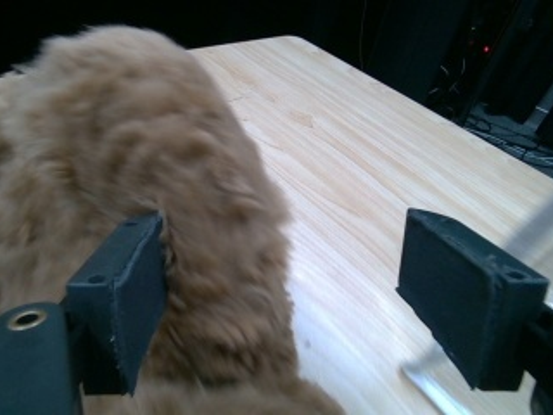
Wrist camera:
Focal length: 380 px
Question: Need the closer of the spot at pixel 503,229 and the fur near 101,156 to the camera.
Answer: The fur near 101,156 is in front.

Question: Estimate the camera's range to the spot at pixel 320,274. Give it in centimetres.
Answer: Approximately 28.7 cm.

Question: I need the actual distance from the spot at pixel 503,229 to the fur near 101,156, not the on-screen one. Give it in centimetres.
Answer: It's about 36.5 cm.

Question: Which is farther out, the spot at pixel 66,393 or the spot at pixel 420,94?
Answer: The spot at pixel 420,94 sits farther back.

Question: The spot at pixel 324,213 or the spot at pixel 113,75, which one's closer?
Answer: The spot at pixel 113,75 is closer to the camera.

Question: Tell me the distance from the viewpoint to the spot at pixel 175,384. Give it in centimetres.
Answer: Around 10.7 cm.

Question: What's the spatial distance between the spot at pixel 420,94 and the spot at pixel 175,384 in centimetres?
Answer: Best guess: 173.2 cm.

